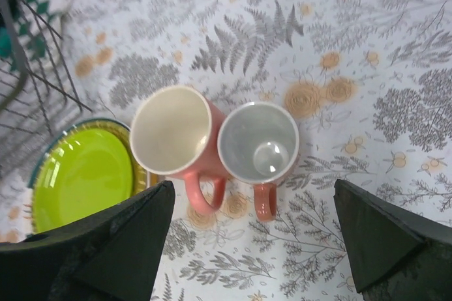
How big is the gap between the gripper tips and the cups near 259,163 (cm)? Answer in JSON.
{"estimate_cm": 17.0}
